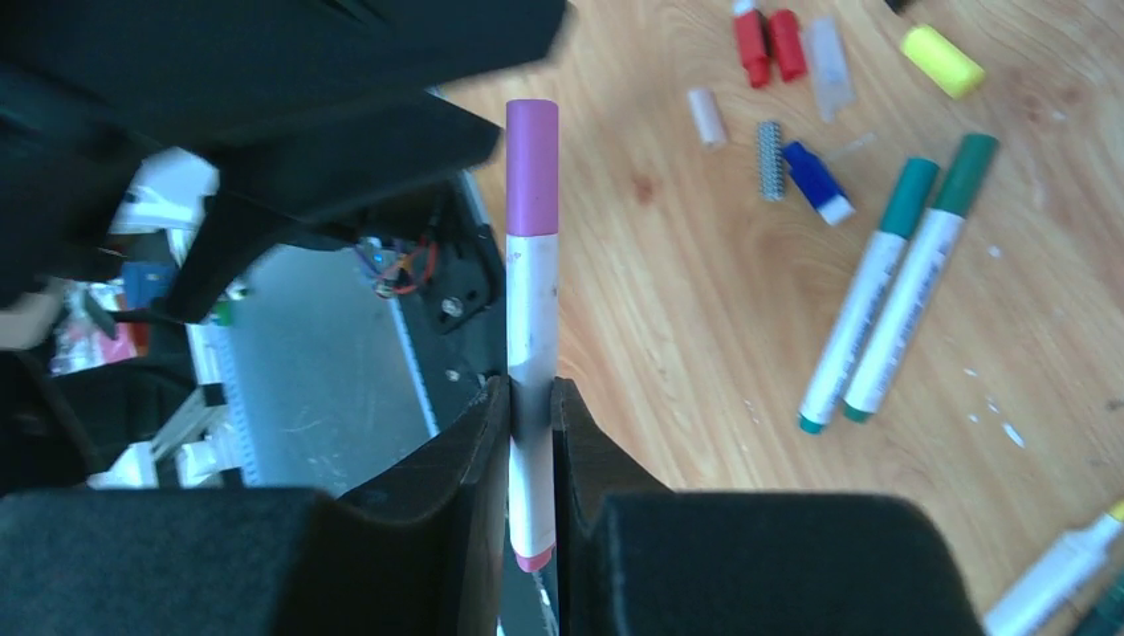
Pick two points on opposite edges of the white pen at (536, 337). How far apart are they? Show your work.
Physical size ≈ 1.2 cm
Opposite edges: (506, 337), (557, 337)
Apparent size = 557 - 506 = 51 px
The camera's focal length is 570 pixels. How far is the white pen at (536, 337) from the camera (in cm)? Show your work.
Distance = focal length * physical size / apparent size = 570 * 1.2 / 51 = 13.4 cm
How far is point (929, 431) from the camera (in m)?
0.233
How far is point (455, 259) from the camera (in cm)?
41.0
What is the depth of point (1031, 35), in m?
0.208
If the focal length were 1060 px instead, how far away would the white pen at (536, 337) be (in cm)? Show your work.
Distance = focal length * physical size / apparent size = 1060 * 1.2 / 51 = 24.9 cm
